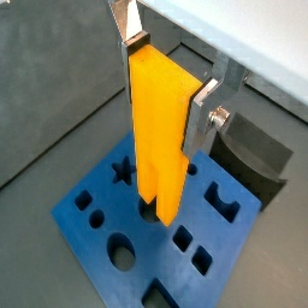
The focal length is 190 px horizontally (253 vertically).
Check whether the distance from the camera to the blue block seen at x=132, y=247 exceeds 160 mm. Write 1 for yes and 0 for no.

1

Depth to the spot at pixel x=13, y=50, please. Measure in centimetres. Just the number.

34.5

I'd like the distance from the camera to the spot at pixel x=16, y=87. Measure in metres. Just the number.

0.348

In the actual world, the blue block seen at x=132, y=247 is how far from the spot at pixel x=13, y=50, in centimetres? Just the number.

34.3

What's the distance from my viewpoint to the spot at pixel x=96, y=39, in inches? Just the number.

16.9

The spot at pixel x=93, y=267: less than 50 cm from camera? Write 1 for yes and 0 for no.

1

